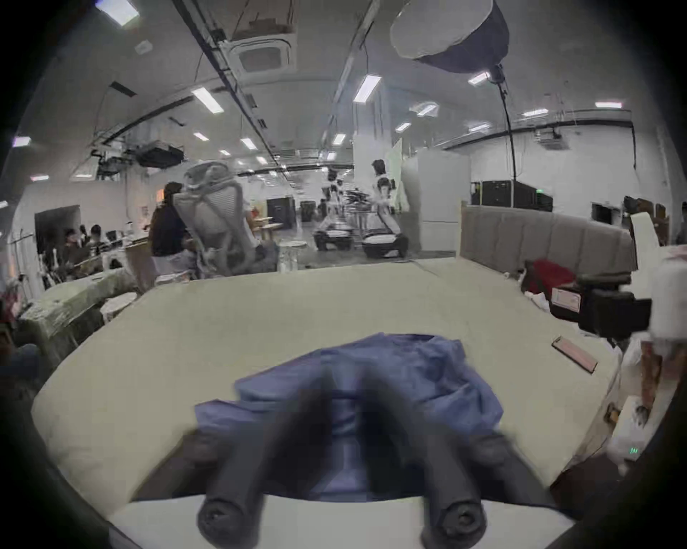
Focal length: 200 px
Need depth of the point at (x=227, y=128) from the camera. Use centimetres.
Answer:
Maybe 483.8cm.
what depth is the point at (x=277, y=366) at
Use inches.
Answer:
Estimated at 15.7in.
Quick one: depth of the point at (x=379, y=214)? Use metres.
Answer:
Roughly 3.031m from the viewpoint.
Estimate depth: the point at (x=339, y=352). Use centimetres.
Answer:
It's roughly 43.6cm from the lens.
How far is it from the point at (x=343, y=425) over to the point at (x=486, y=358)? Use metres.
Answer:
Roughly 0.350m in a straight line.
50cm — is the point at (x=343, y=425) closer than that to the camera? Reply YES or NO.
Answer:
YES
